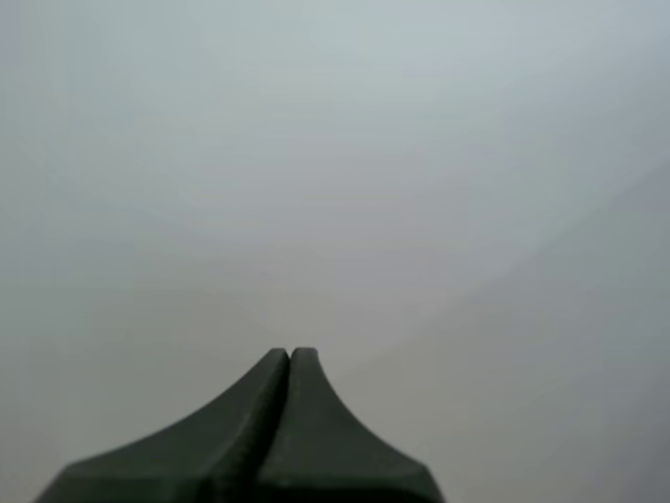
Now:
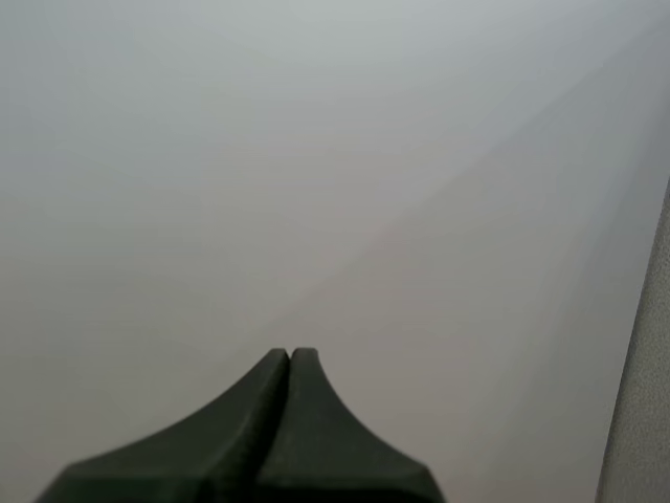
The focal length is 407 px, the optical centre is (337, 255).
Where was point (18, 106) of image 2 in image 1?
[163, 151]
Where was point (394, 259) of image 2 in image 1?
[493, 305]
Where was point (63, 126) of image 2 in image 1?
[196, 168]
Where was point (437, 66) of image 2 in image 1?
[550, 113]
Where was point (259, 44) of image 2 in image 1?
[374, 95]
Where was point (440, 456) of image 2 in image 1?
out of view
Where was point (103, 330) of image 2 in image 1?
[210, 353]
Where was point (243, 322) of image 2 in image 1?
[338, 356]
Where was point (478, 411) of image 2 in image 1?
[579, 476]
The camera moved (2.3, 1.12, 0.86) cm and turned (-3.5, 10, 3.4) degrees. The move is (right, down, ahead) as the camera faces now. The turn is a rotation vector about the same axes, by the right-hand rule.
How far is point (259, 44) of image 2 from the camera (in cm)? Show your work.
In image 1: (374, 95)
Lens distortion: small
Corrected for the turn = (374, 95) rotated by (3.5, -10, -3.4) degrees = (292, 65)
Disparity in x = 292 − 259 = 33 px
Pixels from centre = 292 − 337 = -45 px
Depth = (focal length × move right − pixels from centre × move ahead) / disparity = (407 × 2.3 − (-45) × 0.86) / 33 = (936.1 − (-38.7)) / 33 = 974.8 / 33 = 29.5 cm
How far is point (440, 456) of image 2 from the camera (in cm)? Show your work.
In image 1: out of view, so can't triangulate
Depth by eye ≈ 43.4 cm
